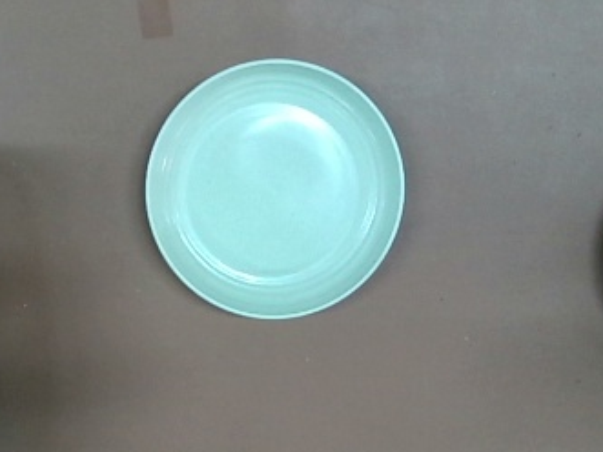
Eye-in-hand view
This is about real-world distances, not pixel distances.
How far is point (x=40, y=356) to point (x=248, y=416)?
About 18.1 cm.
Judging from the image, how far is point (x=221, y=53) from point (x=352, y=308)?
About 23.0 cm.
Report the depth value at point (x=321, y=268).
About 57.4 cm.
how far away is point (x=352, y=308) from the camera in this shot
About 59.0 cm.
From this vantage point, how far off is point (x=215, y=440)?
About 58.8 cm.
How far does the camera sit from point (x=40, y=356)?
About 55.9 cm.
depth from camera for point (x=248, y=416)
About 59.0 cm.
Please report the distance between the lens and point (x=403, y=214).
About 58.7 cm.
